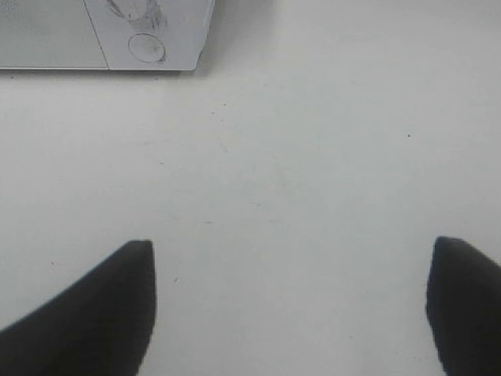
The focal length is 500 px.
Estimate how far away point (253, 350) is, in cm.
35.6
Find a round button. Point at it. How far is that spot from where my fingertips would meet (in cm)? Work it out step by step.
Where the fingertips would meet: pixel (291, 275), depth ≈ 12.0 cm
Round button: pixel (148, 47), depth ≈ 51.2 cm
Forward = object depth - fingertip depth = 51.2 - 12.0 = 39.2 cm
Right of the fingertips ≈ -14.5 cm
Down from the fingertips ≈ -13.0 cm
Straight-line distance = sqrt(forward^2 + right^2 + down^2) = sqrt(39.2^2 + (-14.5)^2 + (-13.0)^2) = 43.8 cm
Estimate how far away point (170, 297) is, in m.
0.383
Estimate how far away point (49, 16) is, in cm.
49.0
